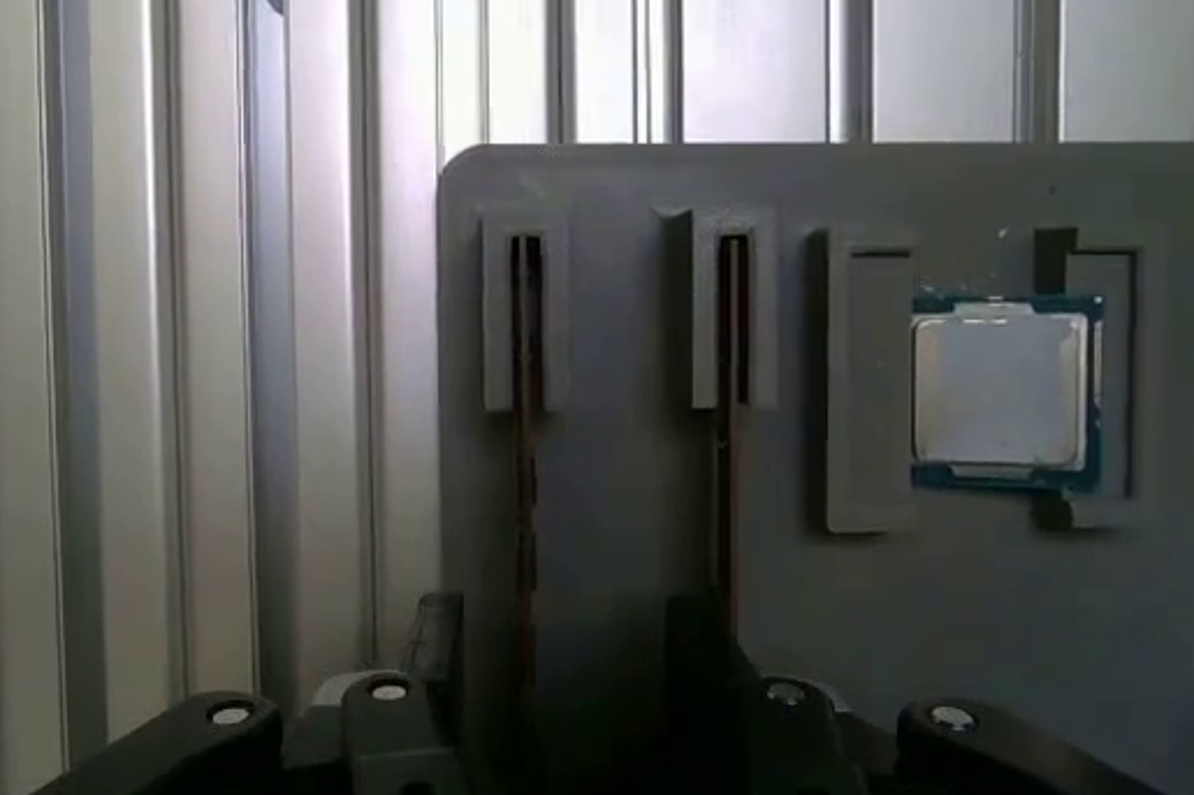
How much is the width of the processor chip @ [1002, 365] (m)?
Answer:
Close to 0.033 m.
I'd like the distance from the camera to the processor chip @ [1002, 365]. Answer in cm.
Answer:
17.3 cm from the camera.
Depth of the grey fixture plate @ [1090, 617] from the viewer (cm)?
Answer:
Approximately 18.5 cm.
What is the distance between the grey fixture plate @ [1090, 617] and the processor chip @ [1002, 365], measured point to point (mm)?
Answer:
Estimated: 59 mm.
